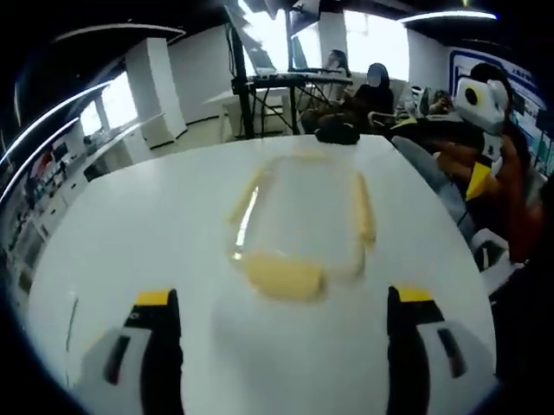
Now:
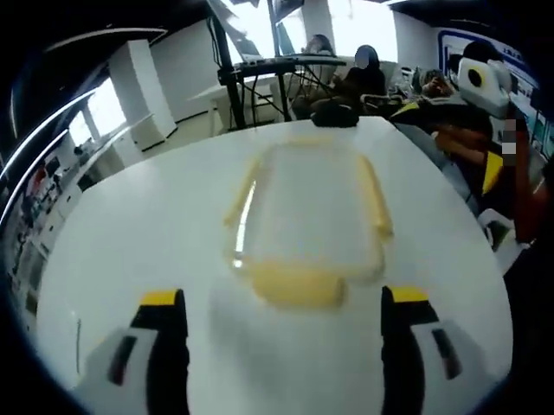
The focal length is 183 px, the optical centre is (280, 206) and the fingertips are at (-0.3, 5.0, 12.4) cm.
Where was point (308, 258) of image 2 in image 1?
[298, 255]
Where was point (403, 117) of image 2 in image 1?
[401, 131]
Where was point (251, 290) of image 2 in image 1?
[248, 281]
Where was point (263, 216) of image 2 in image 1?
[263, 218]
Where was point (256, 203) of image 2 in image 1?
[258, 206]
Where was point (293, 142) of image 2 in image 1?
[295, 155]
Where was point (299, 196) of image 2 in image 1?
[296, 203]
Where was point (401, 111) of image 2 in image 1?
[398, 125]
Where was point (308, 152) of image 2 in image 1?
[308, 165]
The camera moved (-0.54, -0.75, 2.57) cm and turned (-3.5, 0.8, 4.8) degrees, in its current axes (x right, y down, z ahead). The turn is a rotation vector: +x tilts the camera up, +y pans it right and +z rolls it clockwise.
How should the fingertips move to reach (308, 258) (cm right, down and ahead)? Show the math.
Same point in image 1: (298, 255)
Lens distortion: small
With the camera's turn undone = (298, 255) rotated by (3.5, -0.8, -4.8) degrees = (299, 242)
Parallax in y = 242 − 258 = -16 px
Pixels from centre = 242 − 206 = 36 px
Depth = (focal length × move down − pixels from centre × move ahead) / parallax = (183 × (-0.75) − 36 × 2.57) / (-16) = (-137.25 − 92.52) / (-16) = -229.77 / (-16) = 14.4 cm
Right of the camera = (x − centre x) × depth / focal length = (308 − 280) × 14.4 / 183 = 2.2 cm
Down from the camera = (y − centre y) × depth / focal length = (258 − 206) × 14.4 / 183 = 4.1 cm
Offset = (right, down, depth) − fingertips = (2.2, 4.1, 14.4) − (-0.3, 5.0, 12.4) = (2.5, -0.9, 2.0) cm
Between the fingers? no
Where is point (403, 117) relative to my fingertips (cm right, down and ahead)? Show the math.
Same point in image 1: (401, 131)
Lens distortion: too large to triangulate
Depth by eye ≈ 17.4 cm
Right of the camera ≈ 15.9 cm
Down from the camera ≈ -11.5 cm
Offset = (right, down, depth) − fingertips = (15.9, -11.5, 17.4) − (-0.3, 5.0, 12.4) = (16.2, -16.5, 5.0) cm
Between the fingers? no
